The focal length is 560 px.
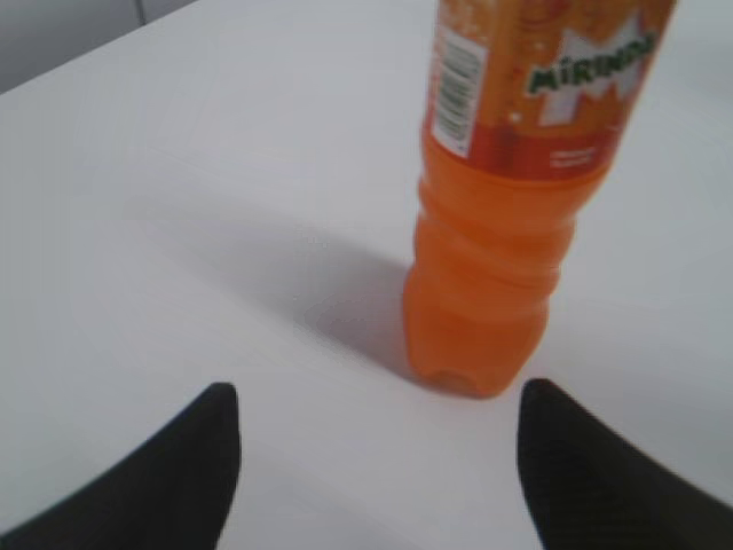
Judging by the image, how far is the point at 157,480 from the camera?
8.2 cm

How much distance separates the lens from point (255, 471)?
0.607 feet

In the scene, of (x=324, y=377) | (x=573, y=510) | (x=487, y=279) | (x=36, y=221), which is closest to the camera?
(x=573, y=510)

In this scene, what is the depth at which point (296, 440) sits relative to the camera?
0.192 metres

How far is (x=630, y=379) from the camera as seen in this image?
0.206m

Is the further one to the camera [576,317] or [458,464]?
[576,317]

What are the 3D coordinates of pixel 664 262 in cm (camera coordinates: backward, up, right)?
(-24.7, -0.3, 12.9)

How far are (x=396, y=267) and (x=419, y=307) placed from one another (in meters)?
0.051

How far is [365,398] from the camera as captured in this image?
202 millimetres

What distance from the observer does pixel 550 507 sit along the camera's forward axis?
0.103m

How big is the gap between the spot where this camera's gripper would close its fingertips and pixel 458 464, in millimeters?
78

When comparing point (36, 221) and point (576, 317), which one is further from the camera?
point (36, 221)

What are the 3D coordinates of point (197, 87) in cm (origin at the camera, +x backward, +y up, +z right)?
(-34.9, 10.4, -10.4)

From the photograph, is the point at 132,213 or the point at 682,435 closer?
the point at 682,435

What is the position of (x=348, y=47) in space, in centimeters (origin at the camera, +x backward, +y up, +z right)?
(-38.0, 14.0, -1.2)

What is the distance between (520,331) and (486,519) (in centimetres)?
5.9

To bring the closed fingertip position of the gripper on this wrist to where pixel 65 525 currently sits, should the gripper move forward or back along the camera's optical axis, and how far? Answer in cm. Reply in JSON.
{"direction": "back", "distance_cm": 4.9}

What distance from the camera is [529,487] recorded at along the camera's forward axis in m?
0.113

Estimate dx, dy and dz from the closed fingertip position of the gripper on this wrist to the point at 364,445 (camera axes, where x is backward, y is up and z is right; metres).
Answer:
(-0.070, -0.028, -0.003)

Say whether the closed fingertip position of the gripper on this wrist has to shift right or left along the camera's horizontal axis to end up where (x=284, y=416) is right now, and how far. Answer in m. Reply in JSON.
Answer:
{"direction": "left", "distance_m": 0.031}

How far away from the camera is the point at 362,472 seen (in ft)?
0.602

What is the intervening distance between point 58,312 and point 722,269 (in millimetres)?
278

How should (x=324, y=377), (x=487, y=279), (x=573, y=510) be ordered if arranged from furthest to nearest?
(x=324, y=377) > (x=487, y=279) > (x=573, y=510)

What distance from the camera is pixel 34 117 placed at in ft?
1.083

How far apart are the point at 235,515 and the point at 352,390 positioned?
0.181 ft

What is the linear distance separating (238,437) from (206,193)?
0.609 feet

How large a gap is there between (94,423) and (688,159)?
0.300m
